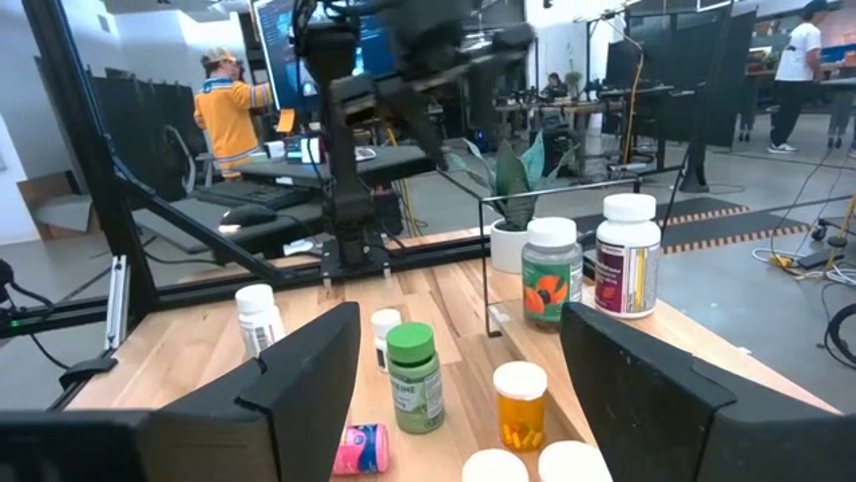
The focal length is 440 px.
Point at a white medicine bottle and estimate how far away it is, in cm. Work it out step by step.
Pixel: (260, 320)
Opposite edges: (240, 324), (280, 313)
Size in the image = √((280 − 240)² + (324 − 313)²) = 41 px
Actual size ≈ 4.8 cm
Distance = focal length × actual size / size in the image = 440 × 4.8 / 41 = 51.5 cm
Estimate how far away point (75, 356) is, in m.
0.625
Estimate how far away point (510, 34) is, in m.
0.368
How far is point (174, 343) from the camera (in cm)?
62.4
